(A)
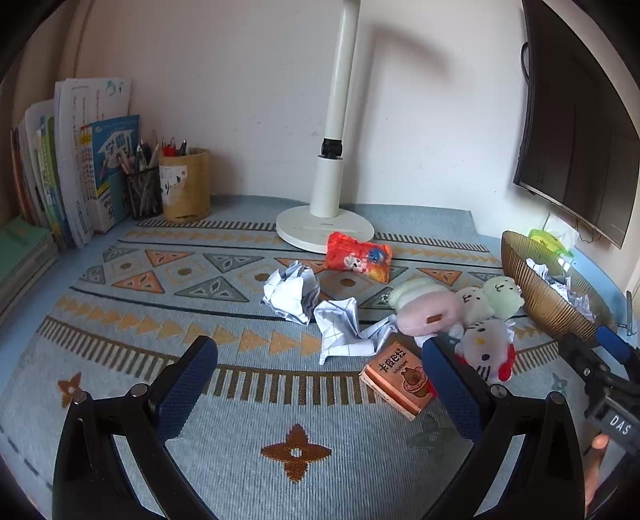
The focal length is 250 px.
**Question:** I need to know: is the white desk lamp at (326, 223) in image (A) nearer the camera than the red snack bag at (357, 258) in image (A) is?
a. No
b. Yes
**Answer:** a. No

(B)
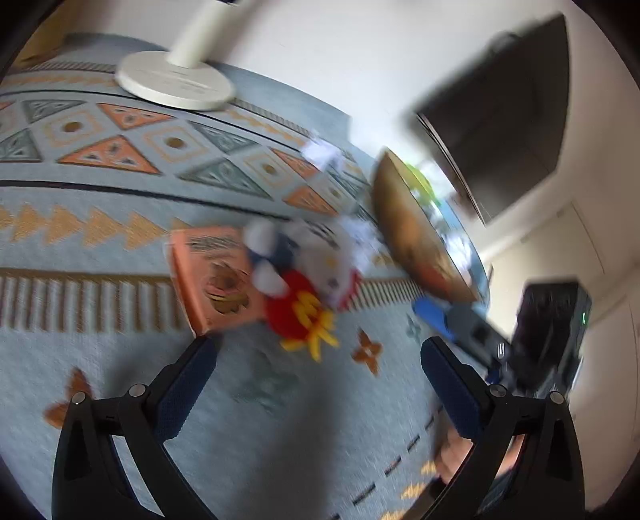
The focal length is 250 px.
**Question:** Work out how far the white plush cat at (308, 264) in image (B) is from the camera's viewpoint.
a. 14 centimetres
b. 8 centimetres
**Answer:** a. 14 centimetres

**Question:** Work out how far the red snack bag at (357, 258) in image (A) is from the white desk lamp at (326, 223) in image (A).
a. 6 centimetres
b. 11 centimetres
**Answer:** b. 11 centimetres

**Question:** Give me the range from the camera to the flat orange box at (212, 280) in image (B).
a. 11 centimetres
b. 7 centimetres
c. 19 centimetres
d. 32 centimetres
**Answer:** a. 11 centimetres

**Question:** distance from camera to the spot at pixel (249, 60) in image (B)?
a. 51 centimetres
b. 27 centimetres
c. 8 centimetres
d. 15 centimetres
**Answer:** b. 27 centimetres

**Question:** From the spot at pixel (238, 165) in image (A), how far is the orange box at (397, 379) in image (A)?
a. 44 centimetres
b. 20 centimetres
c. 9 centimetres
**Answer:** a. 44 centimetres

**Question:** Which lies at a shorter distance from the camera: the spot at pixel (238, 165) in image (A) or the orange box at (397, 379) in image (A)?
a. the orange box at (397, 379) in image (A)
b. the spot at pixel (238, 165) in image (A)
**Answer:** a. the orange box at (397, 379) in image (A)

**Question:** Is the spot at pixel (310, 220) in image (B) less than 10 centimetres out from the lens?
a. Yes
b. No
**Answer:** b. No

